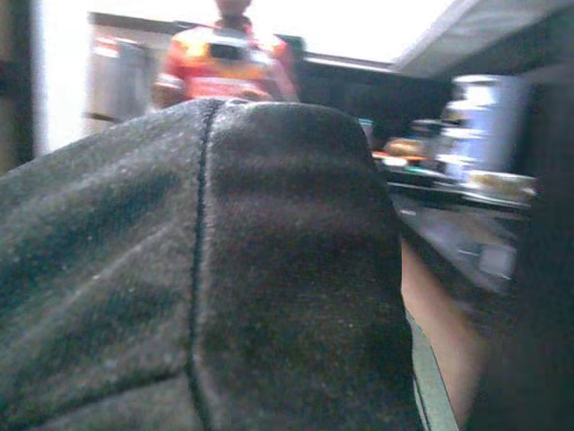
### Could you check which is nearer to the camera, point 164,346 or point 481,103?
point 164,346

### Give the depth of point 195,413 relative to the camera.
approximately 64 mm

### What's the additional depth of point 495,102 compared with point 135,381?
approximately 963 mm

